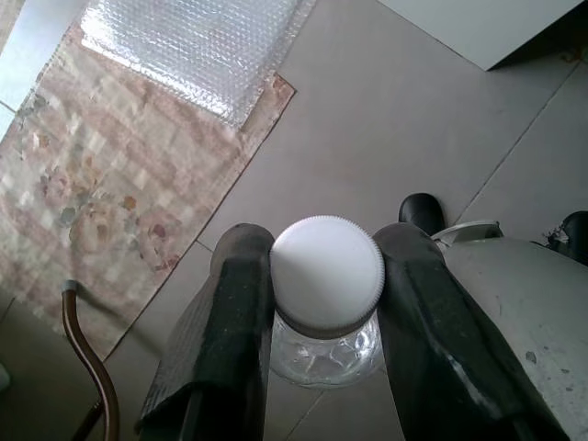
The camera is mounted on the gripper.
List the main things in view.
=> Gripper, lidded clear container, floral mat, bubble wrap, brown rod, shoes, tiled floor
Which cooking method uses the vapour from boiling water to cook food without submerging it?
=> That cooking method is steaming.
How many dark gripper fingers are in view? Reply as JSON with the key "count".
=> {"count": 2}
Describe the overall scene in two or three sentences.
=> A dark gripper holds a clear container with a white top above a grey tiled floor. A faded floral mat with bubble wrap on it lies to the left, along with a curved brown rod. Dark shoes and a rounded grey object are visible on the right.
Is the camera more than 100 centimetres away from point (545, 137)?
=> No
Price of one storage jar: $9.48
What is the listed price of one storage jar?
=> One storage jar is listed at $9.48.
